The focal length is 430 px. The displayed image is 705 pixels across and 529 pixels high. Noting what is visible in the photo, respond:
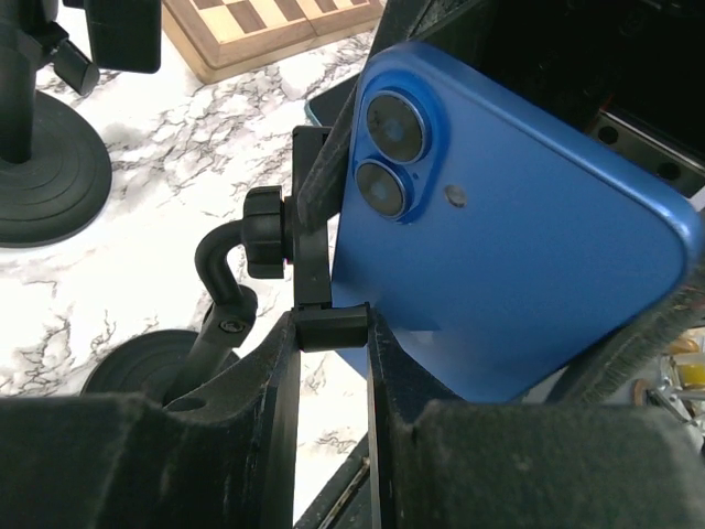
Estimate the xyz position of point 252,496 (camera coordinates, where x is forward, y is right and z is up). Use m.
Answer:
(0.073, -0.017, -0.038)

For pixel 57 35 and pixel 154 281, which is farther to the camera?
pixel 154 281

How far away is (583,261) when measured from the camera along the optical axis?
8.0 centimetres

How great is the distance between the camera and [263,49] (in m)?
0.413

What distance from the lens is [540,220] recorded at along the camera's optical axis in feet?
0.263

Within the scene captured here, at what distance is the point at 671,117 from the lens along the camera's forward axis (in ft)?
0.378

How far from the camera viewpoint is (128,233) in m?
0.319

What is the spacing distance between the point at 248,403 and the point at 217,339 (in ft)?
0.472

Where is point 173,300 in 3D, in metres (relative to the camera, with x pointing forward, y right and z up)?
(0.327, -0.139, -0.023)

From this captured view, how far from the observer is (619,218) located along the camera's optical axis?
7.0cm

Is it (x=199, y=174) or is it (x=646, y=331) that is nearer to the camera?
(x=646, y=331)

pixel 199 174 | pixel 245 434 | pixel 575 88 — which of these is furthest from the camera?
pixel 199 174

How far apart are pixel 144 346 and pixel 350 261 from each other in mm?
221

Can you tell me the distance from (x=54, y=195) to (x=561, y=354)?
1.033ft

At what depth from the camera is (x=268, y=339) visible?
0.116m

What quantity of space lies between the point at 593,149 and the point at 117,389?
29.7cm

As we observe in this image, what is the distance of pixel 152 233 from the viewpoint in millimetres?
330

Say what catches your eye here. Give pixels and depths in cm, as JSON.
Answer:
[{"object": "blue phone", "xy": [496, 243], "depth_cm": 9.1}]
